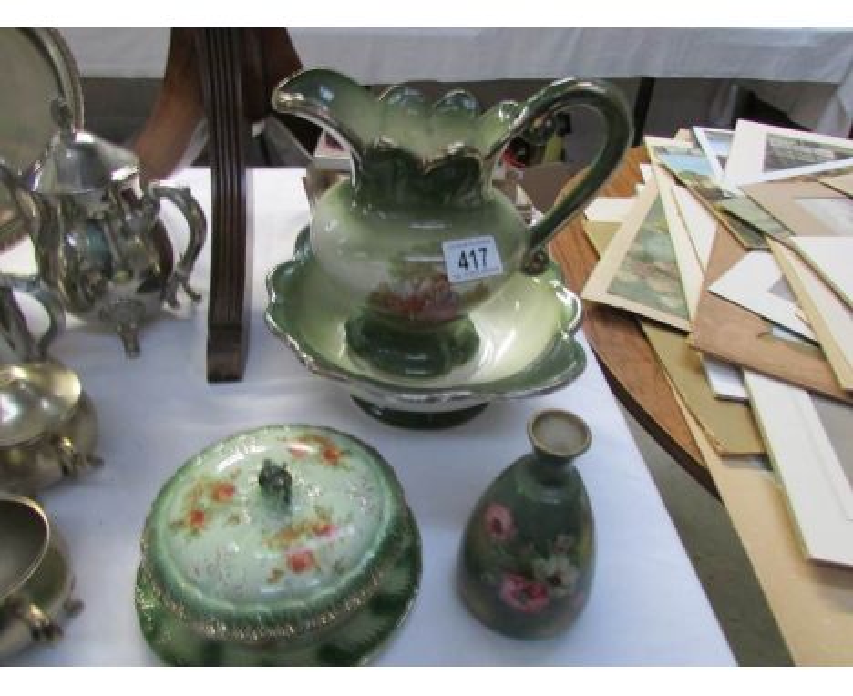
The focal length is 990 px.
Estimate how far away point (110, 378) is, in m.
0.949
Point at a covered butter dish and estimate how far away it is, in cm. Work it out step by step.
Position in the image: (277, 552)
Endpoints: (139, 589), (412, 520)
Apparent span = √((412 - 139)² + (589 - 520)²) = 282 px
Physical span ≈ 20.3 cm
Distance = focal length × physical span / apparent span = 990 × 20.3 / 282 = 71.3 cm
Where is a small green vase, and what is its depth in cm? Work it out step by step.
Position in the image: (533, 536)
Endpoints: (511, 634), (560, 410)
Apparent span = √((560 - 511)² + (634 - 410)²) = 229 px
Physical span ≈ 16.5 cm
Distance = focal length × physical span / apparent span = 990 × 16.5 / 229 = 71.3 cm
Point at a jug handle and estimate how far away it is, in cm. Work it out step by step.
Position in the image: (600, 163)
Endpoints: (540, 270), (593, 81)
Apparent span = √((593 - 540)² + (270 - 81)²) = 196 px
Physical span ≈ 16.0 cm
Distance = focal length × physical span / apparent span = 990 × 16.0 / 196 = 80.8 cm
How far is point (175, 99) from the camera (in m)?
1.092
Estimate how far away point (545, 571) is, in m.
0.707
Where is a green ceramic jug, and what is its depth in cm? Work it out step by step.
Position in the image: (432, 208)
Endpoints: (349, 347), (560, 81)
Apparent span = √((560 - 349)² + (347 - 81)²) = 340 px
Physical span ≈ 28.4 cm
Distance = focal length × physical span / apparent span = 990 × 28.4 / 340 = 82.7 cm
